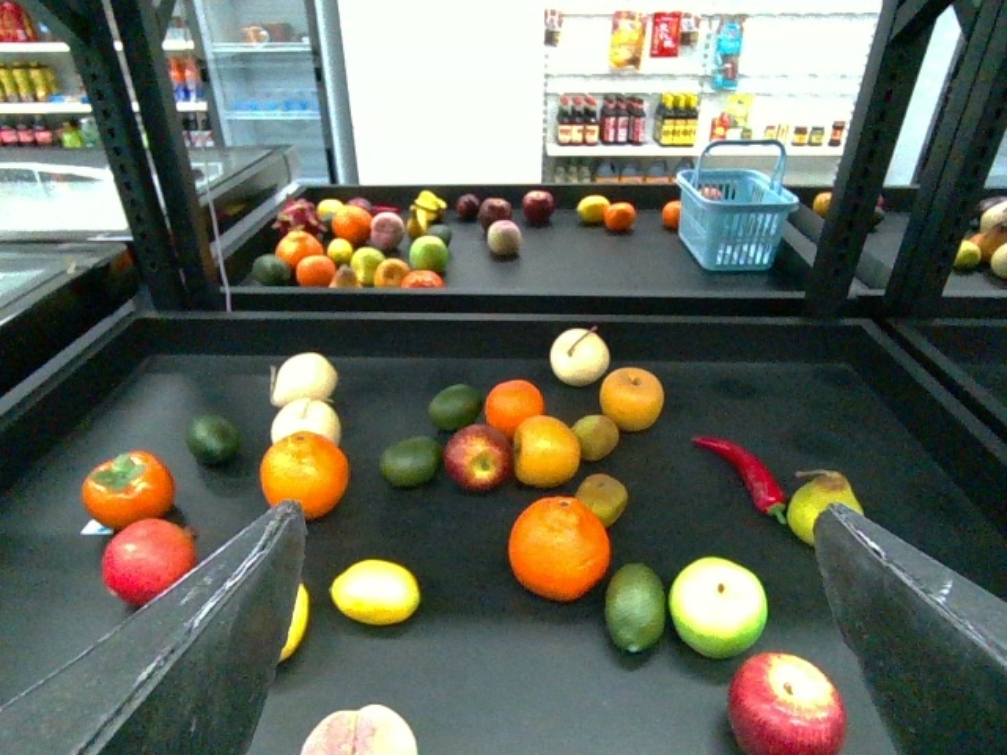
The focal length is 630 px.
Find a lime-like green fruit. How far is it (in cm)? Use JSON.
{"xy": [634, 593], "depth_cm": 55.8}
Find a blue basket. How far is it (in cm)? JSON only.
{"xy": [732, 232], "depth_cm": 135.5}
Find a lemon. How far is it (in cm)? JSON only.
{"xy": [375, 590], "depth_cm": 57.4}
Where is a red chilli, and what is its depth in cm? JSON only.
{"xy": [763, 488], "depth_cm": 71.7}
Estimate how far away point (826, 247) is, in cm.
98.4
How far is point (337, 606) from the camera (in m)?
0.60
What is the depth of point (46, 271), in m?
1.03
